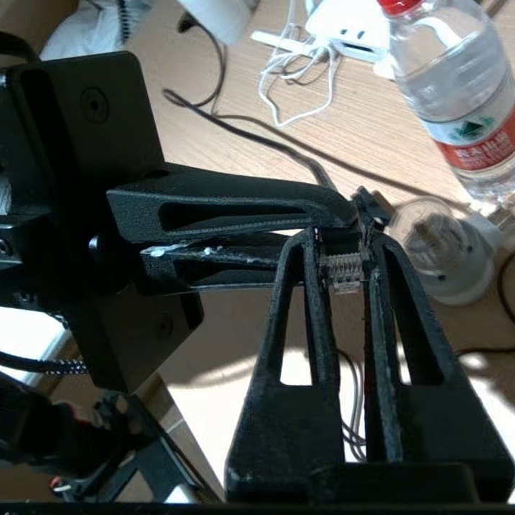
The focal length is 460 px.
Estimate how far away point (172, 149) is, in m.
0.739
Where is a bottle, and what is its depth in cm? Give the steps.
Pixel: (465, 108)
Endpoints: (416, 114), (513, 75)
Span in the image = sqrt((513 - 416)**2 + (114 - 75)**2) = 105 px
Actual span ~ 6.1 cm
Distance from the camera = focal length * actual span / span in the image = 460 * 6.1 / 105 = 26.7 cm
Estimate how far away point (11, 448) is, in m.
0.537
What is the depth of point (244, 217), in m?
0.140
